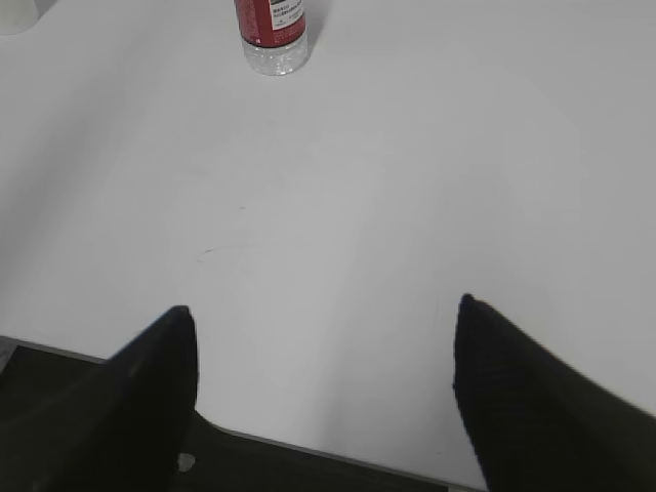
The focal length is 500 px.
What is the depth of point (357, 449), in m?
0.30
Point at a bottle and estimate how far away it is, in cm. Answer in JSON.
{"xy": [272, 25], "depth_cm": 43.8}
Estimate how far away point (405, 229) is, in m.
0.39
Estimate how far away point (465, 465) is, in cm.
29.4
